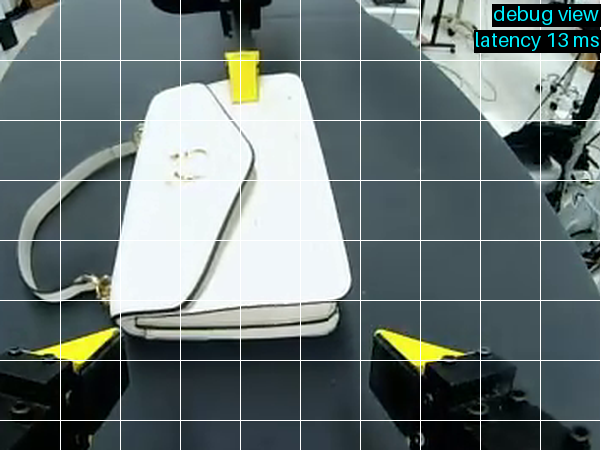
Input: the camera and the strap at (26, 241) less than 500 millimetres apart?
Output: Yes
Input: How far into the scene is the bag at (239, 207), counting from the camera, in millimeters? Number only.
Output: 215
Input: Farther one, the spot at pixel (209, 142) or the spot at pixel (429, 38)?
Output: spot at pixel (429, 38)
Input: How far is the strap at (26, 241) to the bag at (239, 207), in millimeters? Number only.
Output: 204
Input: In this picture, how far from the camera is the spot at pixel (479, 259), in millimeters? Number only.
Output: 266
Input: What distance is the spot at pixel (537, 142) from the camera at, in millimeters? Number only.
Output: 943
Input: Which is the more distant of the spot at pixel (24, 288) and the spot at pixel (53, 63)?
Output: spot at pixel (53, 63)
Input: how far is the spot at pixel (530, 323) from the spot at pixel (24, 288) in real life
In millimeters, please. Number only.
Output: 405
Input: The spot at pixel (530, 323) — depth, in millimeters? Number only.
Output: 233
